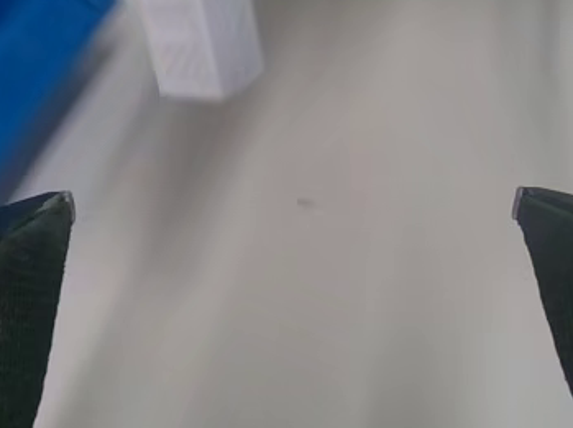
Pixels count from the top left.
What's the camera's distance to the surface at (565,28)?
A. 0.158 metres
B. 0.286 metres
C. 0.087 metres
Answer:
B.
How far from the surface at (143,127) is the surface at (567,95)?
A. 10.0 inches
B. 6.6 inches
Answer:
B.
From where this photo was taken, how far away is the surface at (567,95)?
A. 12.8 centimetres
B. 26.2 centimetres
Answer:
B.
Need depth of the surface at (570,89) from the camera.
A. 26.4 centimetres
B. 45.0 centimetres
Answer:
A.
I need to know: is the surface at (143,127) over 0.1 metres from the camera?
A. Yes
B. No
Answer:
A.
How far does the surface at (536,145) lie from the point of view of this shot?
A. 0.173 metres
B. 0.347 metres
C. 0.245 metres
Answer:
C.
